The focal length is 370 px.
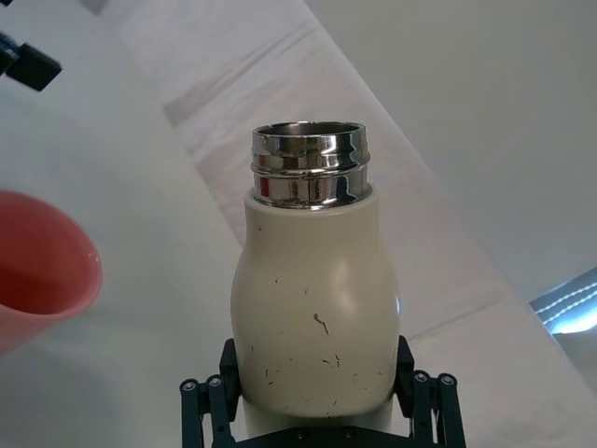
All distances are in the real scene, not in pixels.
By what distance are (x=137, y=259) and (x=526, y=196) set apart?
2.298 ft

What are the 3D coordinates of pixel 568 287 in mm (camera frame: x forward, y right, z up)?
(689, 505, -108)

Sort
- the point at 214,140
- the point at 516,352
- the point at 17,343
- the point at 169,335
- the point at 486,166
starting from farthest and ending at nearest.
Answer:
the point at 486,166 → the point at 214,140 → the point at 516,352 → the point at 169,335 → the point at 17,343

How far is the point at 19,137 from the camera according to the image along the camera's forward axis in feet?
1.02

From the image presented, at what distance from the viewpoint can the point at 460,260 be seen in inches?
21.26

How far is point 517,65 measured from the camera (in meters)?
0.70

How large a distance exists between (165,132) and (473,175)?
0.59 m

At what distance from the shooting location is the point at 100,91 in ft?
1.60

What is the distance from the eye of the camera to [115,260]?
0.33 m

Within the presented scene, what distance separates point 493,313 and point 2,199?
0.56m

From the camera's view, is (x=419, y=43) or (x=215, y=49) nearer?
(x=215, y=49)

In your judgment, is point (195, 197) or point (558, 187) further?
point (558, 187)

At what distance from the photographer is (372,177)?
1.931 feet

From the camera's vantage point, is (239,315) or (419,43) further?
(419,43)

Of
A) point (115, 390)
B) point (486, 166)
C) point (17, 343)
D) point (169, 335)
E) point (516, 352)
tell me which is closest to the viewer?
point (17, 343)

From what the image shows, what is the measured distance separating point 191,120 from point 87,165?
1.149 ft

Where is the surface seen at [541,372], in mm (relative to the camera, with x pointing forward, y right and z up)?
(508, 334, -200)

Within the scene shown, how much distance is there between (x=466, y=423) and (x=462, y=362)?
3.46 inches

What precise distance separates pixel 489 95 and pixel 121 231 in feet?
2.32

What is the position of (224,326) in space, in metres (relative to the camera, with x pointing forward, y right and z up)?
(0.412, -0.087, -0.108)

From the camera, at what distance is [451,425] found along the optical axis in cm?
13.5

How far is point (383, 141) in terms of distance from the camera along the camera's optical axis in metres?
0.59

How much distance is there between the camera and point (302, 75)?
63.2cm
